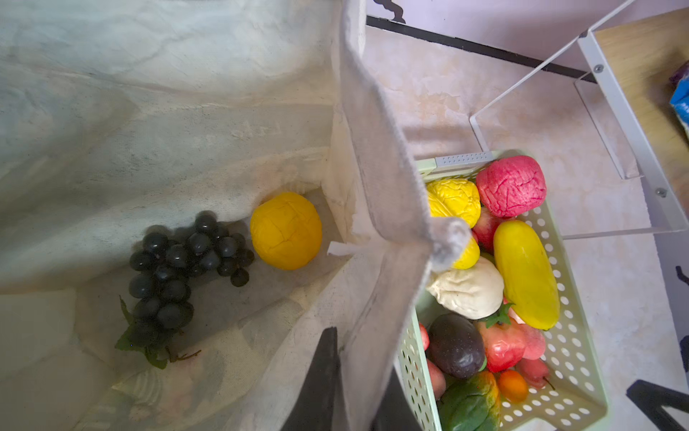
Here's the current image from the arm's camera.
### To group a napkin with the green leaf at (123, 306), which side of the photo, right or left, should it be placed on?
left

### With the camera turned upside down around its lens axis, which side of the green leaf at (123, 306) would the yellow fruit at (285, 228) be on, left or right?
left

